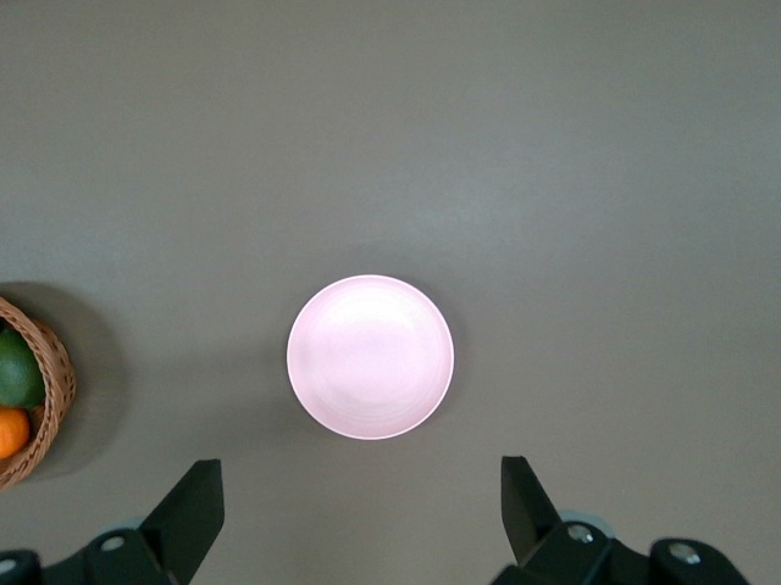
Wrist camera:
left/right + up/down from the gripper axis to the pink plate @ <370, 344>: 1.4 cm left / 4.9 cm down
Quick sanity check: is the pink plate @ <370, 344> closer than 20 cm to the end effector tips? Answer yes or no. No
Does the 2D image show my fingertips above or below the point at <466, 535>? Above
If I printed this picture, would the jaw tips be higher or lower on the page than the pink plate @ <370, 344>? Lower
